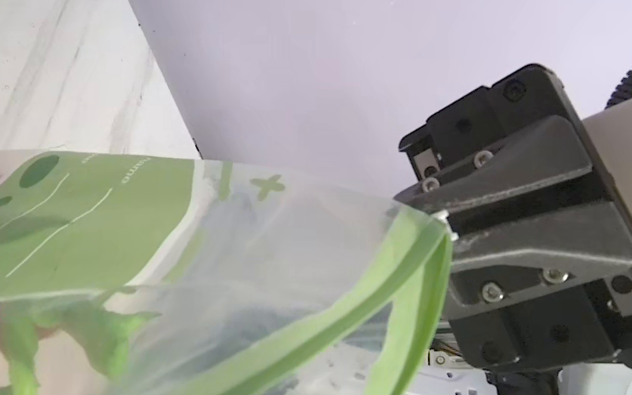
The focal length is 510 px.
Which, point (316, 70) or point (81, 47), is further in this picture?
point (316, 70)

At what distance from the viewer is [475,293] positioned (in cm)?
20.9

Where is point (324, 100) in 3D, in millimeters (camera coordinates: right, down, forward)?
(4, -122, 696)

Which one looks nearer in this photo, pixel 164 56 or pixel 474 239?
pixel 474 239

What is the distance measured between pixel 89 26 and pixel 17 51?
0.112 metres

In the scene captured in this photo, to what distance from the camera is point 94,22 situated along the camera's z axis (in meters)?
0.519

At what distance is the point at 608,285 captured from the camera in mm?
209

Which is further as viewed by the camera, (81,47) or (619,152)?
(81,47)

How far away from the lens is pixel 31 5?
0.438 meters

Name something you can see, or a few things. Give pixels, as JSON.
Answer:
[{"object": "zip-top bag", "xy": [238, 310]}]

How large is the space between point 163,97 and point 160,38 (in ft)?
0.347

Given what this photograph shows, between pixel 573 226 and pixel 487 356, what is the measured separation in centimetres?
6.3

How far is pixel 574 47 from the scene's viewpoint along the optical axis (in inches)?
24.49

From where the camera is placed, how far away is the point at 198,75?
701 mm

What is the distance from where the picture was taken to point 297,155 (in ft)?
2.454

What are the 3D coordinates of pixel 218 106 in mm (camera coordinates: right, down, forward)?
(-145, -123, 724)

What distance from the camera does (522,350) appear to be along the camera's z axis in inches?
8.56

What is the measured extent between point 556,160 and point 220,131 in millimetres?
601
